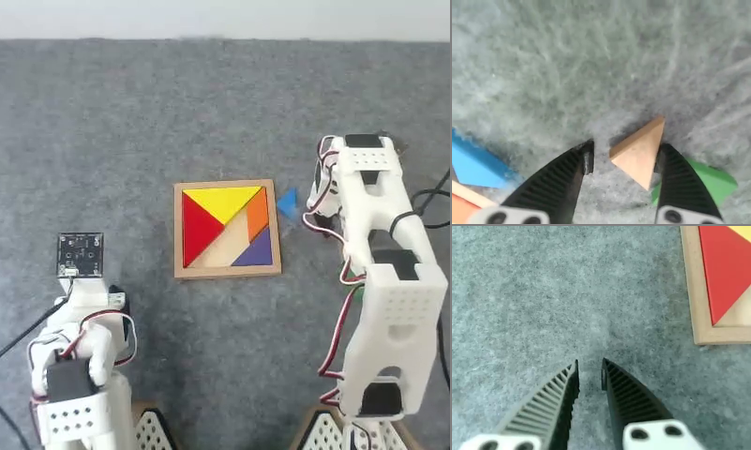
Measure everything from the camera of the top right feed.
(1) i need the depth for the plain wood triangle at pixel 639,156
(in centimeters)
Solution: Somewhere near 11.5 centimeters.
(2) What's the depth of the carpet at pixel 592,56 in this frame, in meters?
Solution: It's roughly 0.084 meters from the lens.
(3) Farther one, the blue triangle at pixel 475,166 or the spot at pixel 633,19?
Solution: The blue triangle at pixel 475,166 sits farther back.
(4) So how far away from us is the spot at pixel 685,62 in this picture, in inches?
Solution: 3.4 inches from the camera.
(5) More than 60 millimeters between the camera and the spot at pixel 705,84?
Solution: yes
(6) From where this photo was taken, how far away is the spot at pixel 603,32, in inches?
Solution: 3.1 inches from the camera.
